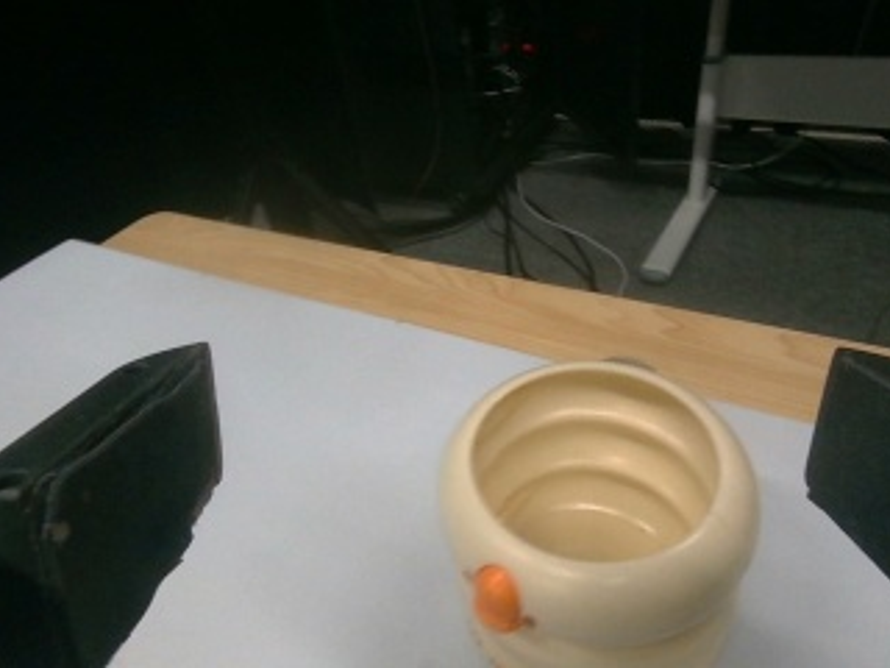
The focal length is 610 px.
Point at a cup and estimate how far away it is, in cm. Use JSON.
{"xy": [599, 491], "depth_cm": 25.3}
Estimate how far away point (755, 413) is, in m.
0.317
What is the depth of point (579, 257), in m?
1.537
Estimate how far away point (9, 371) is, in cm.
44.4
